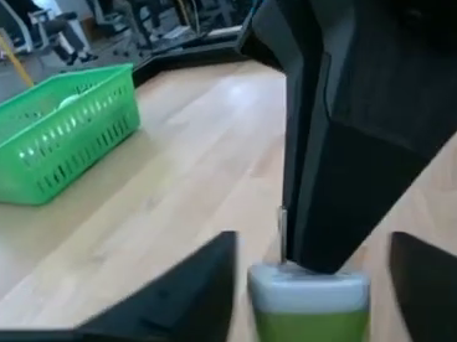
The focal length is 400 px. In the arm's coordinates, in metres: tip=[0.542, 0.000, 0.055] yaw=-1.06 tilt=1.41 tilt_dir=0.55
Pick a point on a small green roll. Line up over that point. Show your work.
Small green roll: at (309, 332)
Where the gripper would land: (312, 245)
Error right in the picture ≈ -0.003 m
Error up in the picture ≈ -0.024 m
Picture right, in the arm's axes = (cos(yaw), sin(yaw)) = (cos(-1.06), sin(-1.06)) = (0.489, -0.872)
Picture up, in the arm's axes = (-sin(yaw), cos(yaw)) = (0.872, 0.489)
Move = error right × picture right + error up × picture up = -0.003 × (0.489, -0.872) + (-0.024) × (0.872, 0.489) = (-0.022, -0.009) m
Goal = tip + move = (0.542, 0.000) + (-0.022, -0.009) = (0.520, -0.009) m
Distance to move = √((-0.022)² + (-0.009)²) = 0.024 m
Lined up before moving (within 0.02 m)? 0.024 ≥ 0.02, so no
